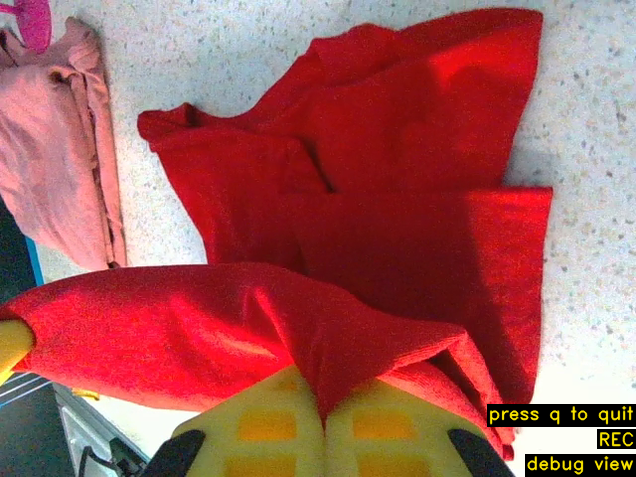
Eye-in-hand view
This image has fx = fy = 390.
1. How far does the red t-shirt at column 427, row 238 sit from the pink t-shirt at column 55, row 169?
The distance from the pink t-shirt at column 55, row 169 to the red t-shirt at column 427, row 238 is 384 millimeters.
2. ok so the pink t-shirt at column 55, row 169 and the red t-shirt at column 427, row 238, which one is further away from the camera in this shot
Given the pink t-shirt at column 55, row 169 and the red t-shirt at column 427, row 238, the farther one from the lens is the pink t-shirt.
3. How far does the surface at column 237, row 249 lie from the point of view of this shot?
Looking through the camera, the surface at column 237, row 249 is about 280 millimeters away.
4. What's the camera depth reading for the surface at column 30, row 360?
Measured from the camera, the surface at column 30, row 360 is 193 millimeters away.
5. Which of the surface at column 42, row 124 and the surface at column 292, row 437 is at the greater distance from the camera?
Looking at the surface at column 42, row 124 and the surface at column 292, row 437, the one further back is the surface at column 42, row 124.
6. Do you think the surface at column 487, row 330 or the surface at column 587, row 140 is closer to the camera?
For the surface at column 487, row 330 versus the surface at column 587, row 140, closer to the camera is the surface at column 587, row 140.
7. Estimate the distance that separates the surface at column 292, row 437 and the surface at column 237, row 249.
The straight-line distance between the surface at column 292, row 437 and the surface at column 237, row 249 is 224 millimeters.
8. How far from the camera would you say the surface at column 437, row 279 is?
The z-distance from the camera to the surface at column 437, row 279 is 198 millimeters.
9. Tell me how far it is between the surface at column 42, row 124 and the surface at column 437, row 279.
The surface at column 42, row 124 and the surface at column 437, row 279 are 416 millimeters apart.
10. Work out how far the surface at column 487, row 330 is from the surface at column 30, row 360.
A string stretched from the surface at column 487, row 330 to the surface at column 30, row 360 would measure 229 millimeters.
